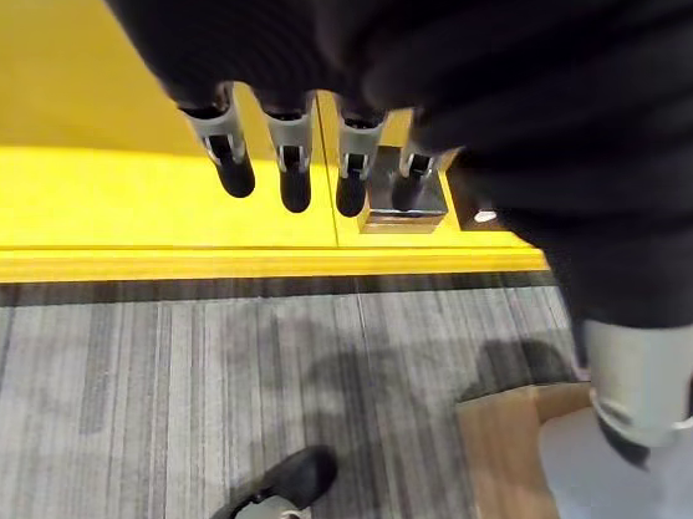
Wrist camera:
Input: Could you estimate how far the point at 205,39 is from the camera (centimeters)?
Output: 7.2 centimeters
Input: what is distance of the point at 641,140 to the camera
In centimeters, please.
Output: 5.6 centimeters
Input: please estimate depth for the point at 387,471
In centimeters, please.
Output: 56.3 centimeters
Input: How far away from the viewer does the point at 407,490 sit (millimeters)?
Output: 556 millimeters
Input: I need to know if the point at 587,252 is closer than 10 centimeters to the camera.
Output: Yes
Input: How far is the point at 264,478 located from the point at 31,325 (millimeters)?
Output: 405 millimeters
